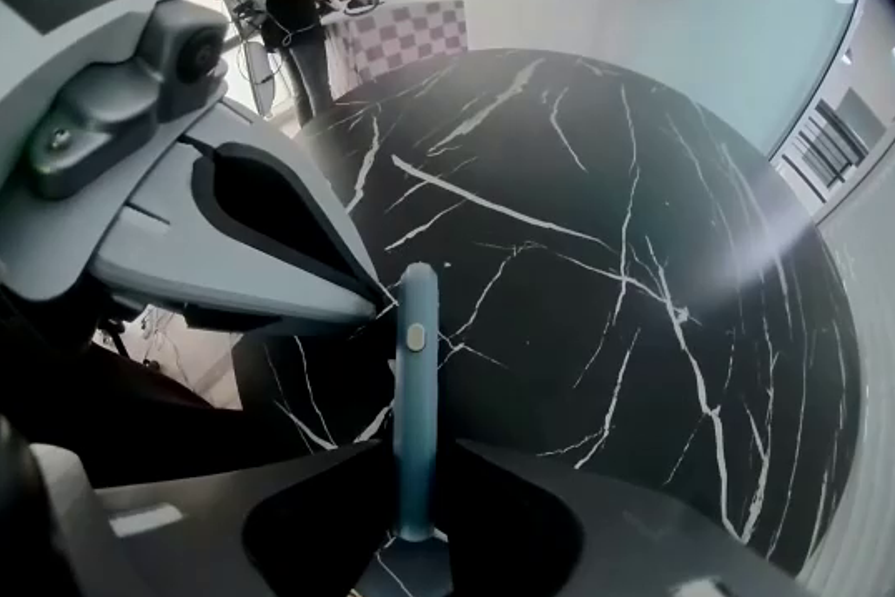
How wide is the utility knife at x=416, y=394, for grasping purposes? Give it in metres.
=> 0.018 metres
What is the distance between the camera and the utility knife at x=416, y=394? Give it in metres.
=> 0.097 metres or so.
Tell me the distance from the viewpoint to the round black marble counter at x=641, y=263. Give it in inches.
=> Estimated at 5.3 inches.
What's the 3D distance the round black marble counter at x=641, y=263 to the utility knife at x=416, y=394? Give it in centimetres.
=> Looks like 16.6 centimetres.
